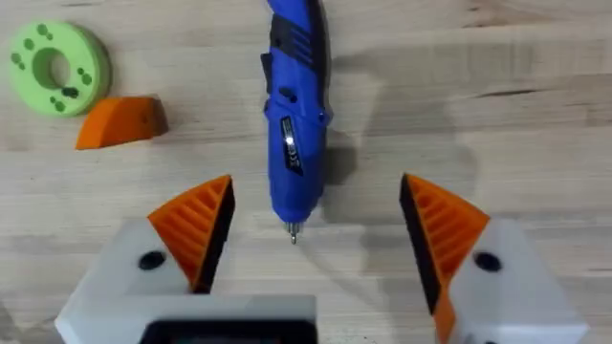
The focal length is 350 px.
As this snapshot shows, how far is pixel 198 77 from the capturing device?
1.094ft

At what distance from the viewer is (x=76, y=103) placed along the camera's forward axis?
32.6 centimetres

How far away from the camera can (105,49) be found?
335mm

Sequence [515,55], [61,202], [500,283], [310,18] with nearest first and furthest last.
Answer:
[500,283] < [310,18] < [515,55] < [61,202]

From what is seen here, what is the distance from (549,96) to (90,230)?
47.0 centimetres

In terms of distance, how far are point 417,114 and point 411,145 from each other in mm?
30

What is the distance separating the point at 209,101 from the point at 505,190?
29.3 centimetres

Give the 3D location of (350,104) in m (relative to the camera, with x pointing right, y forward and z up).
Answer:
(0.038, 0.327, 0.058)

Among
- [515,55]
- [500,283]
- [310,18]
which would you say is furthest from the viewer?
[515,55]

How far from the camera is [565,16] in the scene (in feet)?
0.982

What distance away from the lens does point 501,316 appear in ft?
0.295

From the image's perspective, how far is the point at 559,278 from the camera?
0.340 metres

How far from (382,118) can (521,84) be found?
0.126m

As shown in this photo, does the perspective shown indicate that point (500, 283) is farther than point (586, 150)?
No

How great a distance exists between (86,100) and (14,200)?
15.2 cm

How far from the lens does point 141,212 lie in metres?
0.365

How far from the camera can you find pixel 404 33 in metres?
0.312

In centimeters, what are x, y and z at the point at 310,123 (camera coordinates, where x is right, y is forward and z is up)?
(0.0, 29.6, 3.6)

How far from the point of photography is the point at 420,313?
35.9cm

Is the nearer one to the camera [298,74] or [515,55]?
[298,74]

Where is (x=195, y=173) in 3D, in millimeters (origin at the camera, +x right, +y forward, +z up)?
(-115, 351, -7)

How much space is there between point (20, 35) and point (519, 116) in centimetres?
46.0

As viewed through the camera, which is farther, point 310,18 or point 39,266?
point 39,266
